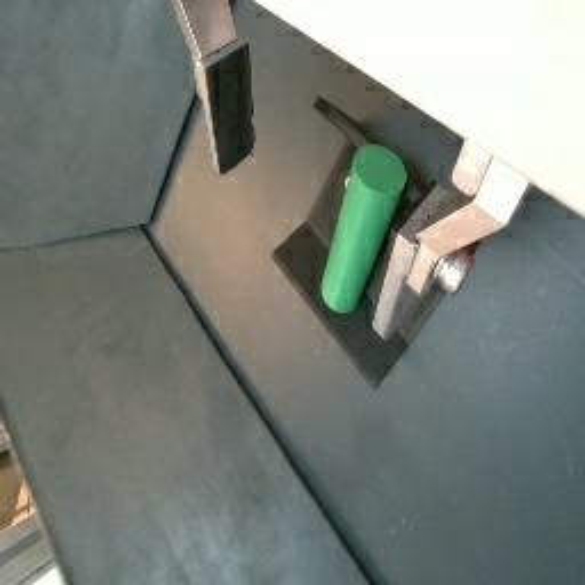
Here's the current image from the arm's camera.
(1) How far is the green peg from me, looking through this camera in millimetres?
Solution: 225mm
(2) Tell me which of the dark fixture and the spot at <490, 215> is more distant from the lens.
Solution: The dark fixture
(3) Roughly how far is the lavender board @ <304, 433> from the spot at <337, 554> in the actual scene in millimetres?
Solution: Not in the image
(4) What's the camera's distance to the spot at <206, 455> in millimetres?
Solution: 353mm
